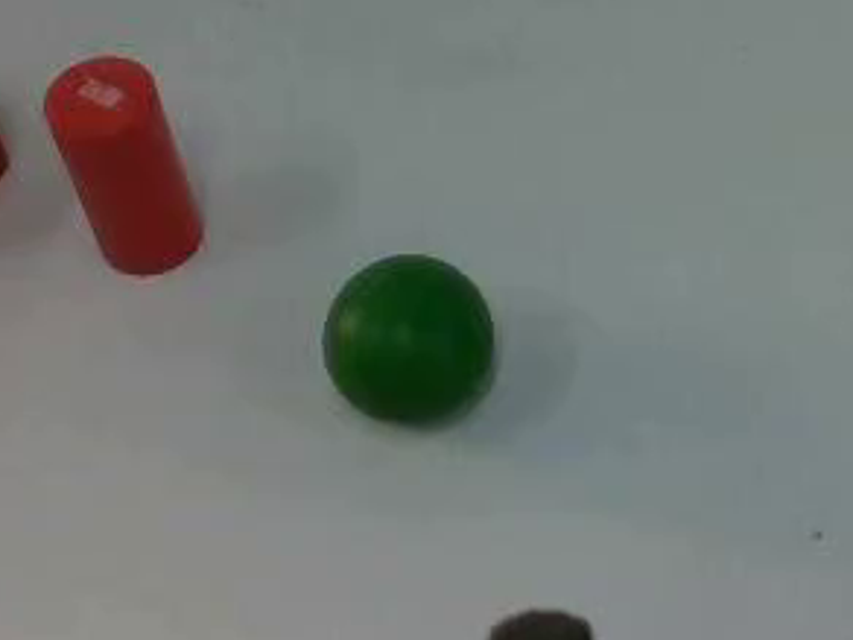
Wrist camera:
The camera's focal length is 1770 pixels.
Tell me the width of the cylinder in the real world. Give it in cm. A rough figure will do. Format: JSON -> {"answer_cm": 3}
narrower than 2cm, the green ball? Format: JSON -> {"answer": false}
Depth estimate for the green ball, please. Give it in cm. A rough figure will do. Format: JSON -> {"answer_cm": 45}
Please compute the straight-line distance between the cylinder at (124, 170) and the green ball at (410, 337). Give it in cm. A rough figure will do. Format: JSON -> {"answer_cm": 9}
